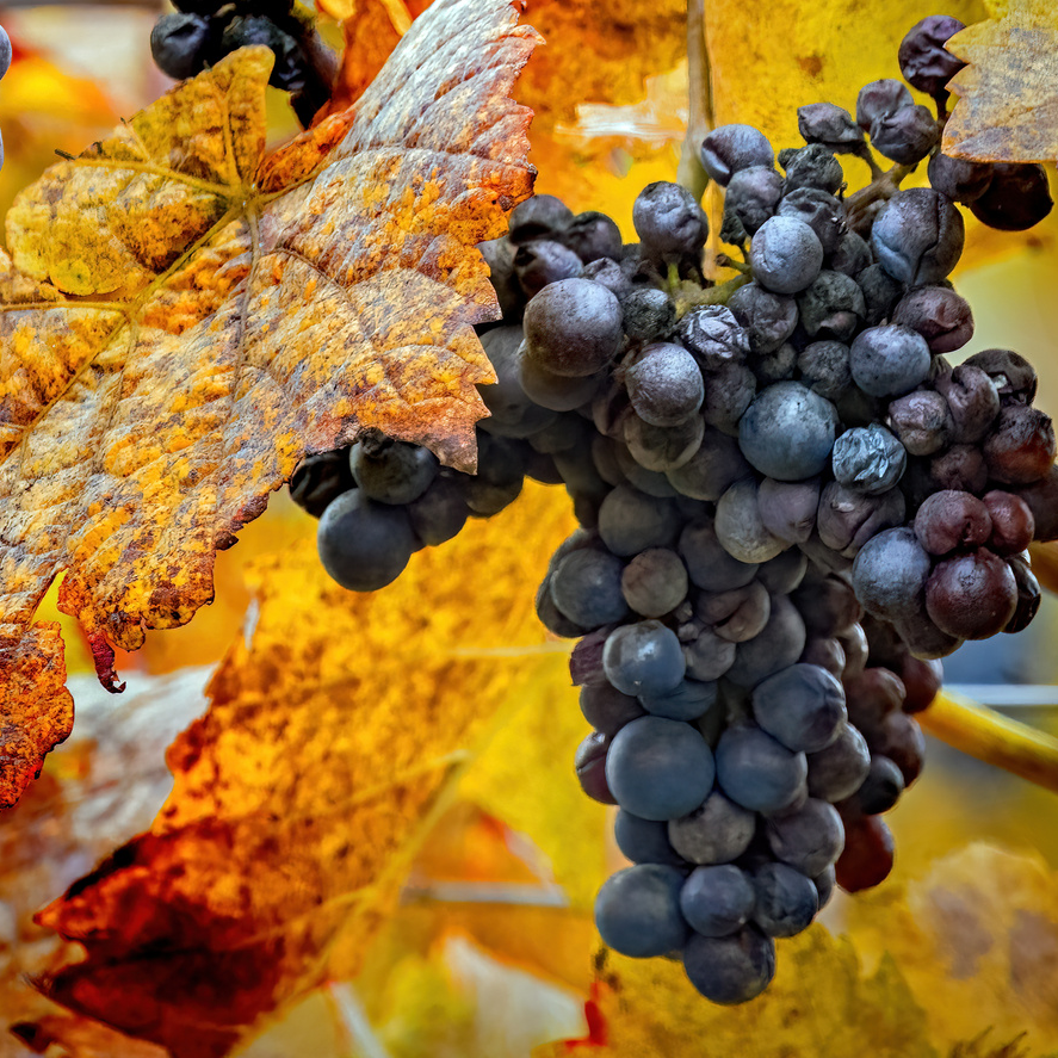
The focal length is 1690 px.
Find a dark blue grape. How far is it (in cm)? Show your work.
Position in the image: (659, 768)
Endpoints: (610, 749), (710, 787)
Span in the image = sqrt((710 - 610)**2 + (787 - 749)**2) = 107 px
Real span ~ 1.5 cm
Distance = focal length * real span / span in the image = 1690 * 1.5 / 107 = 23.7 cm
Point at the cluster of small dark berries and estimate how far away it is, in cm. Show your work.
Position in the image: (750, 511)
Endpoints: (709, 995), (806, 110)
Span in the image = sqrt((806 - 709)**2 + (995 - 110)**2) = 890 px
Real span ~ 11.4 cm
Distance = focal length * real span / span in the image = 1690 * 11.4 / 890 = 21.6 cm
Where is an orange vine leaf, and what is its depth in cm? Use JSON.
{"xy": [183, 364], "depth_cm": 21.4}
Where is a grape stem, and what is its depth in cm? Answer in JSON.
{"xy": [698, 63], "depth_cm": 24.5}
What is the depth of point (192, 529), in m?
0.195
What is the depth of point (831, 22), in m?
0.251
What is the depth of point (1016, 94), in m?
0.207
